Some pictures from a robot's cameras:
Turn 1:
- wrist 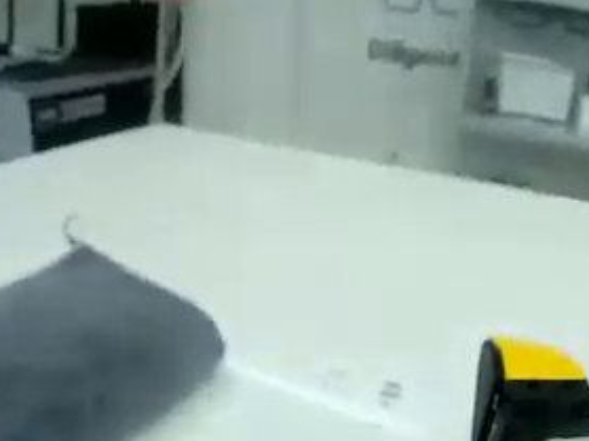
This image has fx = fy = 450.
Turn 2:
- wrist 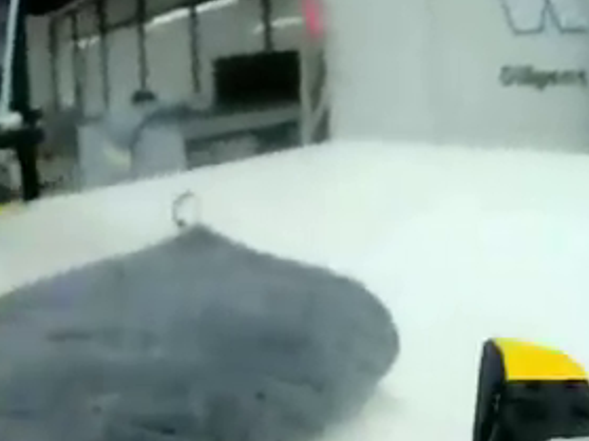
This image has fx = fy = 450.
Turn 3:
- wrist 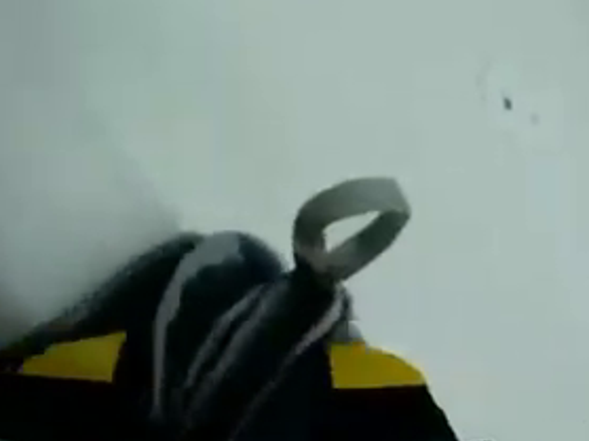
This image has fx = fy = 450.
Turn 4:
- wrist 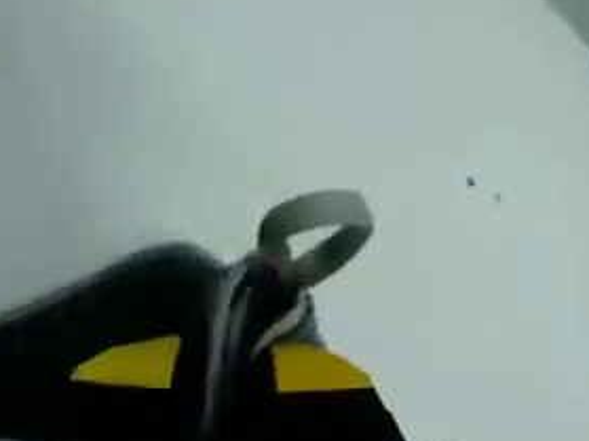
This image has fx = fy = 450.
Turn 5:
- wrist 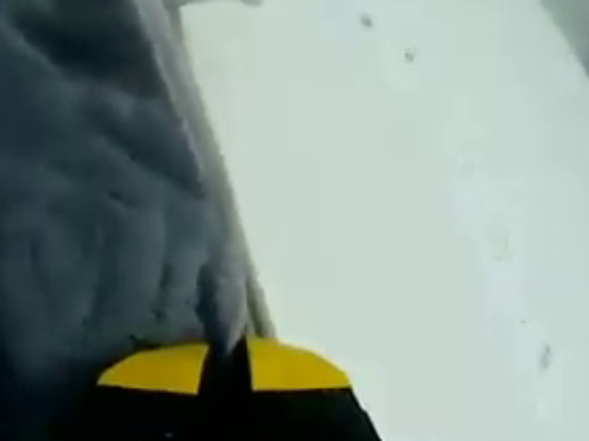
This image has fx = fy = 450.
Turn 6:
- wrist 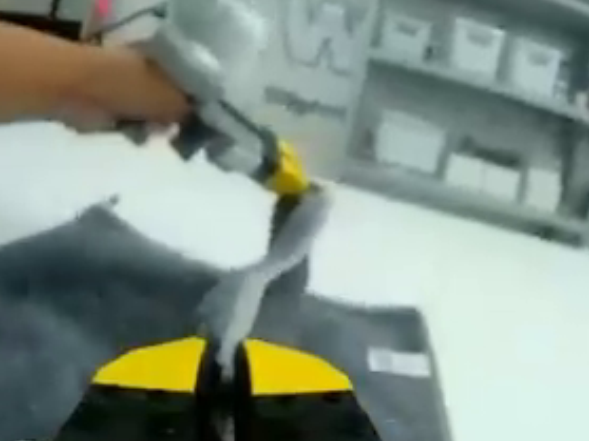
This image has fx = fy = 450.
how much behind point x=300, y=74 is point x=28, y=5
0.52 m
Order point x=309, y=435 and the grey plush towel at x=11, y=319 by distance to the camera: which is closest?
Point x=309, y=435
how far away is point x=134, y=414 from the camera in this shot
0.08 m
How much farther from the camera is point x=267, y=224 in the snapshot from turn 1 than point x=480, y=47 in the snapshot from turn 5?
0.23 m
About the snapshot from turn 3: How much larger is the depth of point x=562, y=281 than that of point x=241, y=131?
0.10 m
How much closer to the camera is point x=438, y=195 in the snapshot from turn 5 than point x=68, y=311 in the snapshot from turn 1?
0.06 m
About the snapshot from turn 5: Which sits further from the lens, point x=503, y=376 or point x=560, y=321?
Point x=560, y=321
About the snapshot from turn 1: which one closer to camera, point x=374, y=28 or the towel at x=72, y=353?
The towel at x=72, y=353
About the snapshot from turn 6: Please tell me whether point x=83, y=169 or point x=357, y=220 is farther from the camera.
Point x=357, y=220
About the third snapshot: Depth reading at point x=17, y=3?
0.15 m
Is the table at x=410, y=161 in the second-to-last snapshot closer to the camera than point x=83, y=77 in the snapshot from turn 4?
Yes
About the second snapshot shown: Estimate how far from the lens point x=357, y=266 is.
0.38 m
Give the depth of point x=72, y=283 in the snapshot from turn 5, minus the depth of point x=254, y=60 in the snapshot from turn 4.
-0.22 m
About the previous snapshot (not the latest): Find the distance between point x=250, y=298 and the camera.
0.15 m
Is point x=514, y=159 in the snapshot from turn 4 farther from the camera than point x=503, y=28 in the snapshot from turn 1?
No
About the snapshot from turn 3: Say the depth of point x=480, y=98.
0.27 m
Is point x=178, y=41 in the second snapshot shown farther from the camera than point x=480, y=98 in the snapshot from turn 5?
Yes
